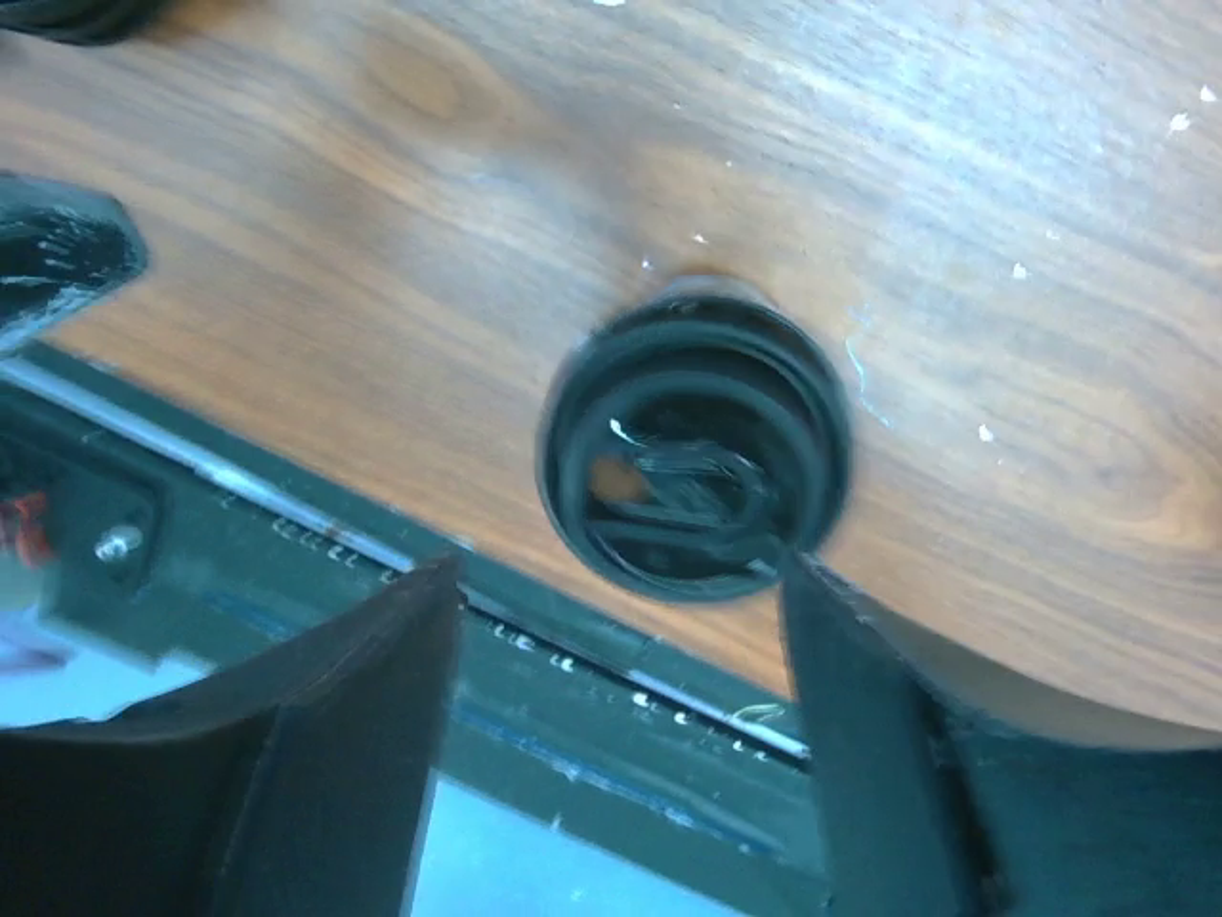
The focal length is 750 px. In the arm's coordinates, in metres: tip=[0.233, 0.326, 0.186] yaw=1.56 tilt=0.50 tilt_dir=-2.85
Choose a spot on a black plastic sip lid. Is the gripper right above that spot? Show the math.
Black plastic sip lid: at (694, 440)
Where the gripper would land: (655, 457)
Gap right in the image ≈ 0.011 m
Gap up in the image ≈ 0.005 m
Image right, in the arm's axes = (cos(yaw), sin(yaw)) = (cos(1.56), sin(1.56)) = (0.011, 1.000)
Image up, in the arm's axes = (-sin(yaw), cos(yaw)) = (-1.000, 0.011)
Move = gap right · image right + gap up · image up = 0.011 · (0.011, 1.000) + 0.005 · (-1.000, 0.011) = (-0.005, 0.011) m
Target = tip + move = (0.233, 0.326) + (-0.005, 0.011) = (0.228, 0.337) m
Distance to move = √((-0.005)² + 0.011²) = 0.012 m
Lined up (within 0.02 m)? 0.012 < 0.02, so yes
